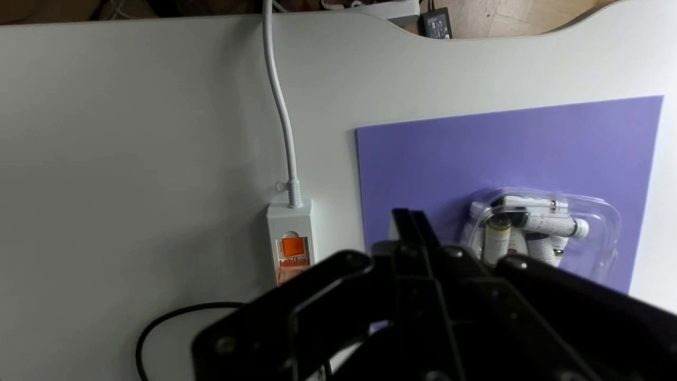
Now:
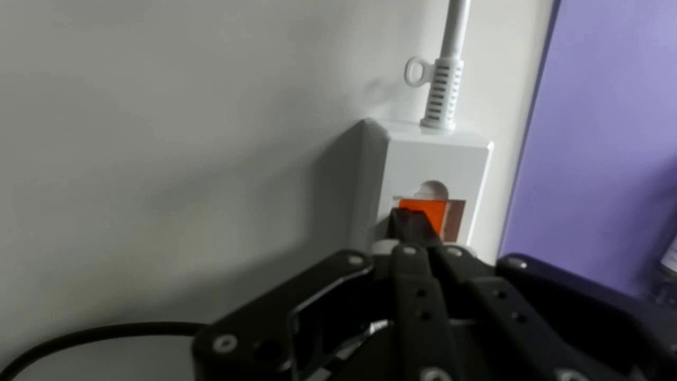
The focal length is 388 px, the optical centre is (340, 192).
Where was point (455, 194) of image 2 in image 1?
[301, 235]
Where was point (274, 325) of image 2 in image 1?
on the gripper
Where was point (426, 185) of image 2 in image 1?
[289, 233]
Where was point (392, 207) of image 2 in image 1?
[276, 243]
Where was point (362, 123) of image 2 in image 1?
[268, 204]
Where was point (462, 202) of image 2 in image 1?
[305, 238]
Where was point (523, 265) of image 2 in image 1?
on the gripper
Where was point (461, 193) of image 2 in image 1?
[303, 235]
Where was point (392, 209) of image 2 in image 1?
[276, 244]
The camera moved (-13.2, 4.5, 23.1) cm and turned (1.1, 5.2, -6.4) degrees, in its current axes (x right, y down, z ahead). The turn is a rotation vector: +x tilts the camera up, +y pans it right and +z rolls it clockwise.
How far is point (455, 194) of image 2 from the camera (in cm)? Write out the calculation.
Match in image 1: (301, 235)
Lens distortion: small
With the camera's turn undone = (301, 235) rotated by (-1.1, -5.2, 6.4) degrees = (260, 237)
Parallax in x = 260 − 455 = -195 px
Pixels from centre = 260 − 340 = -80 px
Depth = (focal length × move right − pixels from centre × move ahead) / parallax = (388 × (-13.2) − (-80) × 23.1) / (-195) = (-5121.6 − (-1848)) / (-195) = -3273.6 / (-195) = 16.8 cm
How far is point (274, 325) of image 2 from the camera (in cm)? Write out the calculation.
Match in image 1: it moves with the camera, so can't triangulate
Estimated depth ≈ 9.1 cm
